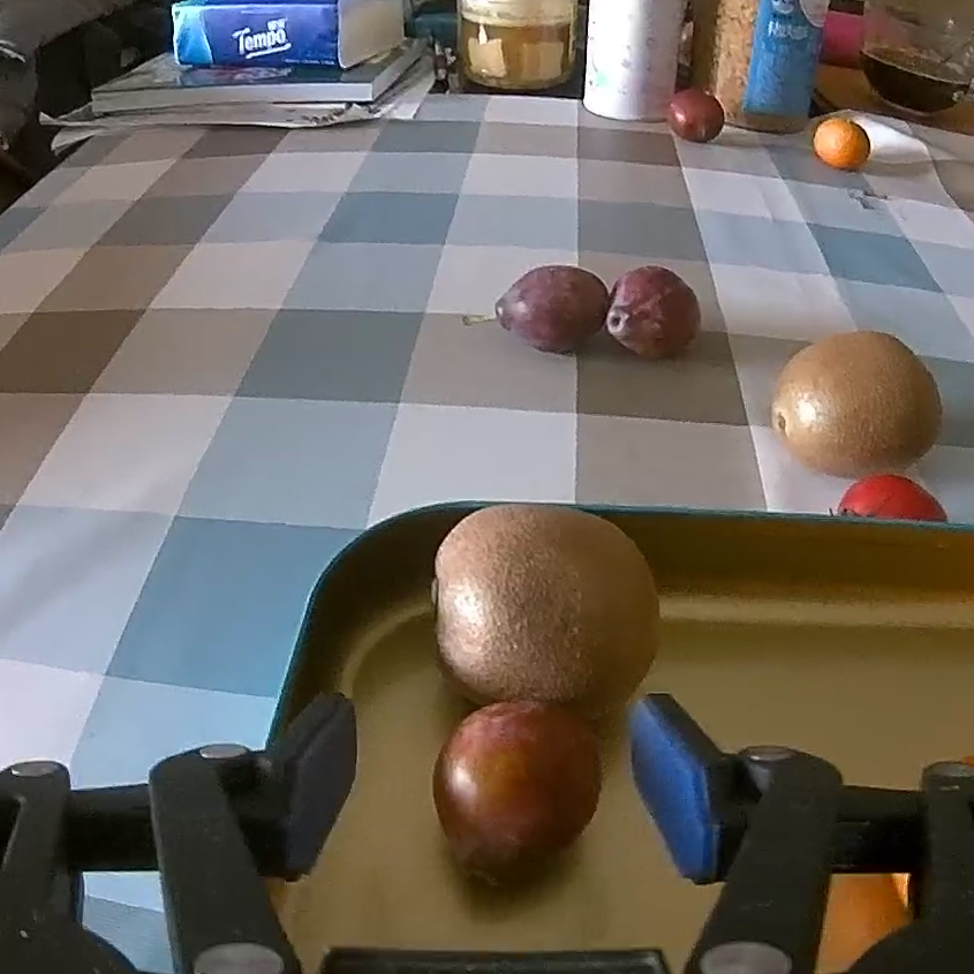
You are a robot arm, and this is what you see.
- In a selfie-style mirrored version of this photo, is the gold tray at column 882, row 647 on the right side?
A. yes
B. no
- B
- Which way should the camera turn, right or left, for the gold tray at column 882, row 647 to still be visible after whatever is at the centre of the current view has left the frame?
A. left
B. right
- B
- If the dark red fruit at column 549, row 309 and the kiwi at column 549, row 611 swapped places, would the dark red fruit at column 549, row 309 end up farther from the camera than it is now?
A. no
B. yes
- A
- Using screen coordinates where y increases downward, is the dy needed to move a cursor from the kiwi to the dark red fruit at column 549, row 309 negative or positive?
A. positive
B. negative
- B
